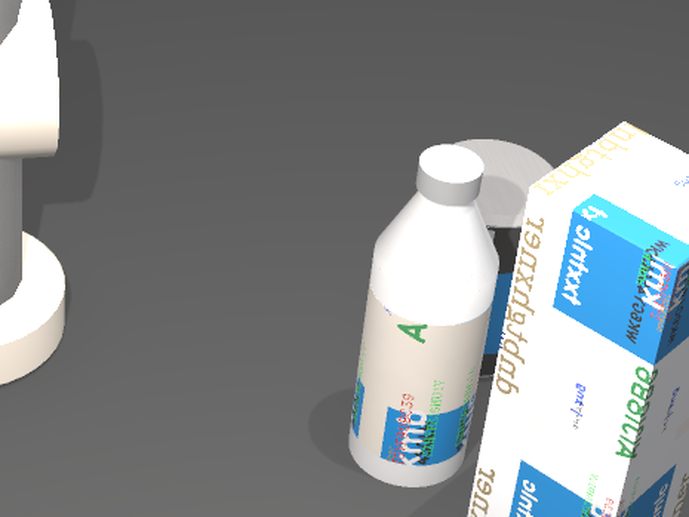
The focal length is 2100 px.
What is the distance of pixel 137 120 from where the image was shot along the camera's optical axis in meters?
1.279

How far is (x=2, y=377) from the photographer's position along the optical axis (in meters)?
1.076

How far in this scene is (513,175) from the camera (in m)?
1.084

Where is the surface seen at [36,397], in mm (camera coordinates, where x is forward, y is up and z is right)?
(1079, -72, -159)

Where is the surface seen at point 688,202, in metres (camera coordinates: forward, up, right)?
(0.888, 0.024, 0.145)

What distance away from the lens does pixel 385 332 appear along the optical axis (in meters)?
1.002

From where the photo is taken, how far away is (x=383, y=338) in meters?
1.006

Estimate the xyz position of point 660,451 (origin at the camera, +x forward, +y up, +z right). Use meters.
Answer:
(0.947, -0.087, 0.142)

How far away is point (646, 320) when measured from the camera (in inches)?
34.50

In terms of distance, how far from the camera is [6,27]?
0.982 metres

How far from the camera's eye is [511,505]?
98.5cm

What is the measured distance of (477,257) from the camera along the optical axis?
98.0 centimetres
